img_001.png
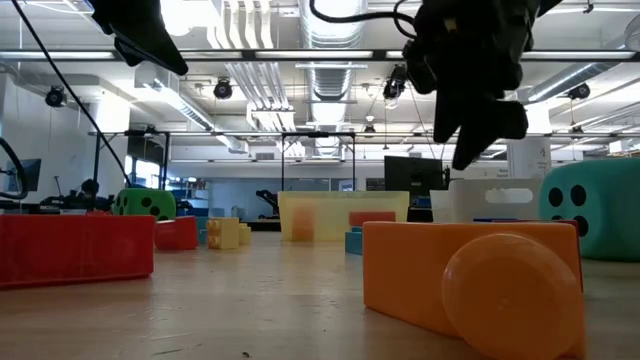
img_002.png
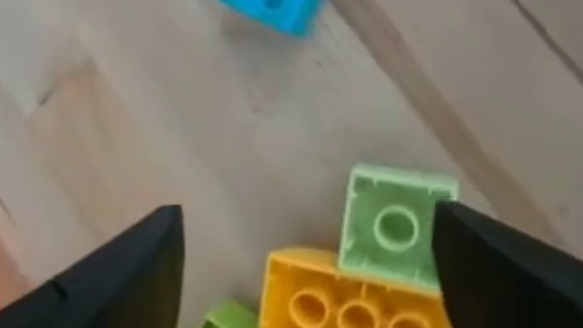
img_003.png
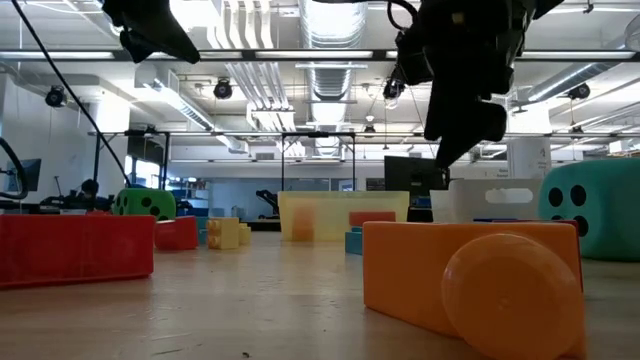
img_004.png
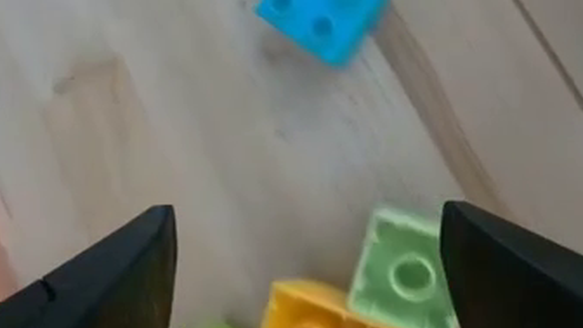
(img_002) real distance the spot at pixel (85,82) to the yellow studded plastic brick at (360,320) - 14 cm.
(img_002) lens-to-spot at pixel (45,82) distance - 23 cm.
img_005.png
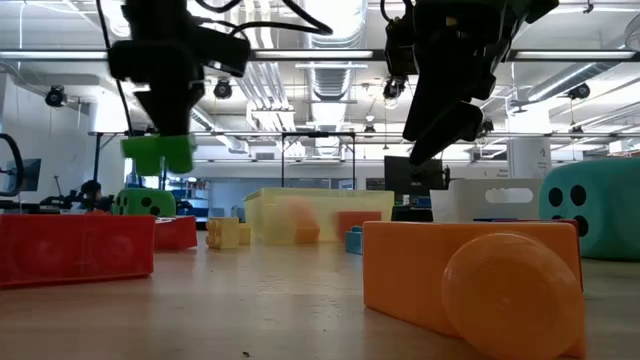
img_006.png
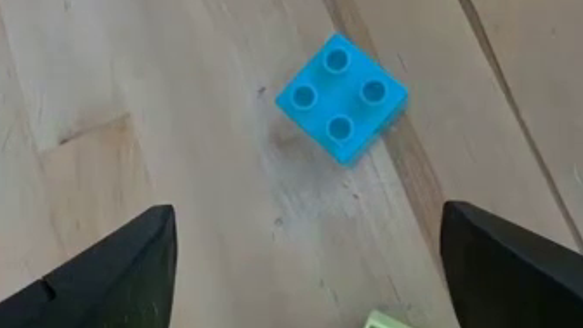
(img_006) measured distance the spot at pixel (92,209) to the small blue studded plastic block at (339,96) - 11 cm.
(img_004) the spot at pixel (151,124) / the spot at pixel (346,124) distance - 8 cm.
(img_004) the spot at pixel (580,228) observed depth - 18 cm.
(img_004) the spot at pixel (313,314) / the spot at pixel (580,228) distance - 9 cm.
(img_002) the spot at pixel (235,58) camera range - 21 cm.
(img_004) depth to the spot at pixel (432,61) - 19 cm.
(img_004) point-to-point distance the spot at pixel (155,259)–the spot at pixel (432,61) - 13 cm.
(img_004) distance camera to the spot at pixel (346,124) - 20 cm.
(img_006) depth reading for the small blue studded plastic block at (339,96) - 18 cm.
